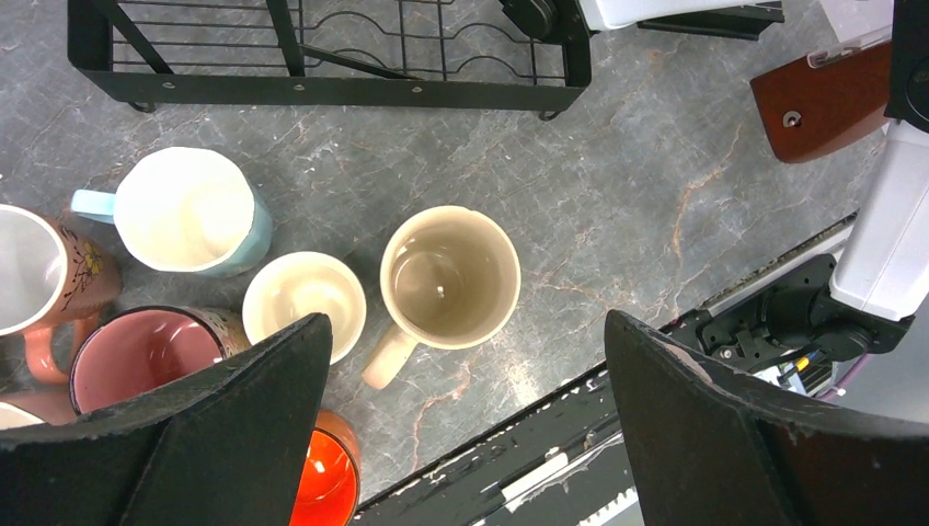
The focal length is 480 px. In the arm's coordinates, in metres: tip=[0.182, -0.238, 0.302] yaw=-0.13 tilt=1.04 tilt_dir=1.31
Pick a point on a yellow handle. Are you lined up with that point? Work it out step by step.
Yellow handle: at (394, 347)
Where the gripper would land if it went straight down: (415, 328)
Gap right in the image ≈ -0.011 m
Gap up in the image ≈ -0.013 m
Image right, in the arm's axes = (cos(yaw), sin(yaw)) = (cos(-0.13), sin(-0.13)) = (0.992, -0.130)
Image up, in the arm's axes = (-sin(yaw), cos(yaw)) = (0.130, 0.992)
Move = gap right * image right + gap up * image up = -0.011 * (0.992, -0.130) + (-0.013) * (0.130, 0.992) = (-0.013, -0.011) m
Target = tip + move = (0.182, -0.238) + (-0.013, -0.011) = (0.169, -0.249) m
Length of the move = sqrt((-0.013)^2 + (-0.011)^2) = 0.017 m
Lined up (within 0.02 m)? 0.017 < 0.02, so yes
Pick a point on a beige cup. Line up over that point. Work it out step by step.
Beige cup: at (449, 265)
Where the gripper would land if it went straight down: (415, 328)
Gap right in the image ≈ 0.044 m
Gap up in the image ≈ 0.058 m
Image right, in the arm's axes = (cos(yaw), sin(yaw)) = (cos(-0.13), sin(-0.13)) = (0.992, -0.130)
Image up, in the arm's axes = (-sin(yaw), cos(yaw)) = (0.130, 0.992)
Move = gap right * image right + gap up * image up = 0.044 * (0.992, -0.130) + 0.058 * (0.130, 0.992) = (0.051, 0.052) m
Target = tip + move = (0.182, -0.238) + (0.051, 0.052) = (0.233, -0.186) m
Length of the move = sqrt(0.051^2 + 0.052^2) = 0.073 m
Already lined up (within 0.02 m)? 0.073 >= 0.02, so no
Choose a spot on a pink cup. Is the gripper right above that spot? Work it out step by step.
Pink cup: at (159, 342)
Where the gripper would land if it went straight down: (415, 328)
Gap right in the image ≈ -0.191 m
Gap up in the image ≈ -0.010 m
Image right, in the arm's axes = (cos(yaw), sin(yaw)) = (cos(-0.13), sin(-0.13)) = (0.992, -0.130)
Image up, in the arm's axes = (-sin(yaw), cos(yaw)) = (0.130, 0.992)
Move = gap right * image right + gap up * image up = -0.191 * (0.992, -0.130) + (-0.010) * (0.130, 0.992) = (-0.191, 0.015) m
Target = tip + move = (0.182, -0.238) + (-0.191, 0.015) = (-0.009, -0.223) m
Length of the move = sqrt((-0.191)^2 + 0.015^2) = 0.192 m
Lined up (within 0.02 m)? 0.192 >= 0.02, so no
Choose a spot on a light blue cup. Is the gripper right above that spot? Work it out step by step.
Light blue cup: at (185, 208)
Where the gripper would land if it went straight down: (415, 328)
Gap right in the image ≈ -0.174 m
Gap up in the image ≈ 0.095 m
Image right, in the arm's axes = (cos(yaw), sin(yaw)) = (cos(-0.13), sin(-0.13)) = (0.992, -0.130)
Image up, in the arm's axes = (-sin(yaw), cos(yaw)) = (0.130, 0.992)
Move = gap right * image right + gap up * image up = -0.174 * (0.992, -0.130) + 0.095 * (0.130, 0.992) = (-0.160, 0.117) m
Target = tip + move = (0.182, -0.238) + (-0.160, 0.117) = (0.022, -0.121) m
Length of the move = sqrt((-0.160)^2 + 0.117^2) = 0.198 m
Lined up (within 0.02 m)? 0.198 >= 0.02, so no
